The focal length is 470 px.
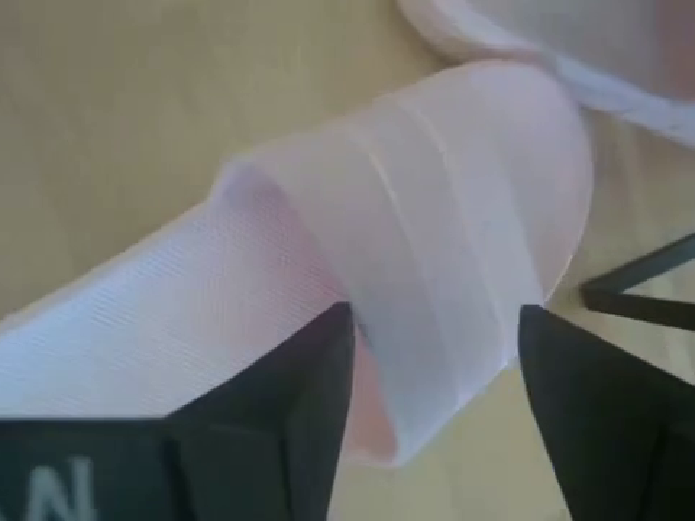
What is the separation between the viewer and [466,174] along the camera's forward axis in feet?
0.477

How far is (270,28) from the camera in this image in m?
0.168

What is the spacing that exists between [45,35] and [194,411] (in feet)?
0.473

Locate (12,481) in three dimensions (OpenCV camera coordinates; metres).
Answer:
(-0.025, 0.017, 0.038)

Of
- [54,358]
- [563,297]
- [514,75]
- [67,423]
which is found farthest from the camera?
[563,297]

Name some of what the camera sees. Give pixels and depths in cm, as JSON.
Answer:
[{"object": "strap", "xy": [435, 217], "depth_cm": 13.8}]

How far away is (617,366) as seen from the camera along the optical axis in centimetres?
7.1

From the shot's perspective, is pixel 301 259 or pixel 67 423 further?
pixel 301 259

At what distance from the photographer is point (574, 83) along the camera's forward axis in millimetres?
190

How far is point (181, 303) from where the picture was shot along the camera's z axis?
0.507 ft

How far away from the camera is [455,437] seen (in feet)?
0.607

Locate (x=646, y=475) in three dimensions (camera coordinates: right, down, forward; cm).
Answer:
(4.0, 2.9, 5.9)

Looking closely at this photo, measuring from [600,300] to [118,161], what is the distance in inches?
7.35

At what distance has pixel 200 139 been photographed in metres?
0.163

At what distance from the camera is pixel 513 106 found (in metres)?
0.163

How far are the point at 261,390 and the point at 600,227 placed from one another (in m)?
0.188

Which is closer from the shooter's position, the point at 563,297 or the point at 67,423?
the point at 67,423

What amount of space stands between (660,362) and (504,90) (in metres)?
0.153
